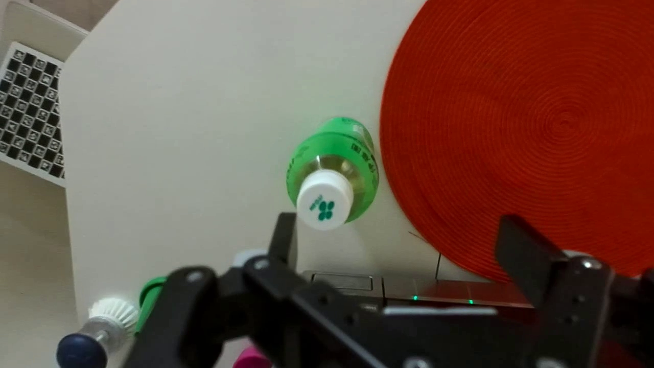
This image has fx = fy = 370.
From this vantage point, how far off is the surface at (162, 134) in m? 0.413 metres, roughly.
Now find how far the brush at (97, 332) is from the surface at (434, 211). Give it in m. That's roughly 0.400 metres.
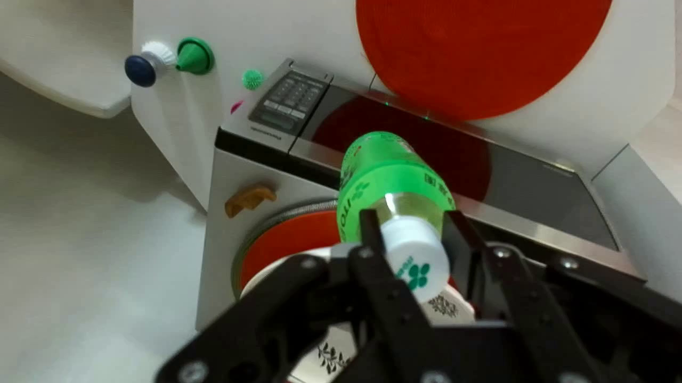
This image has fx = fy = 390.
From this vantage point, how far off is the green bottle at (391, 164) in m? 0.195 metres, roughly.
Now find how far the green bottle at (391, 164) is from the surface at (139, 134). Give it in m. That's roughly 1.081 metres.
